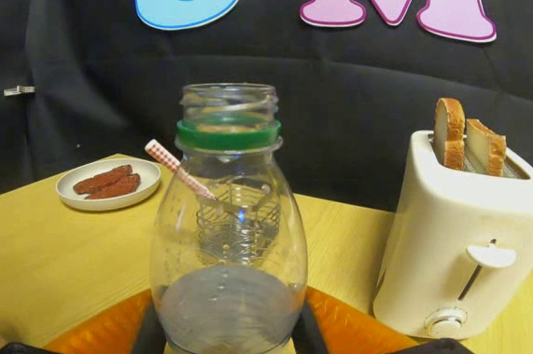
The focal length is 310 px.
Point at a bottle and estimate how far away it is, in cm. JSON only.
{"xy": [229, 238], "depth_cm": 9.0}
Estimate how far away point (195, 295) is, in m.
0.092
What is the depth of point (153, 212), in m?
0.473
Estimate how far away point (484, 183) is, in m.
0.156
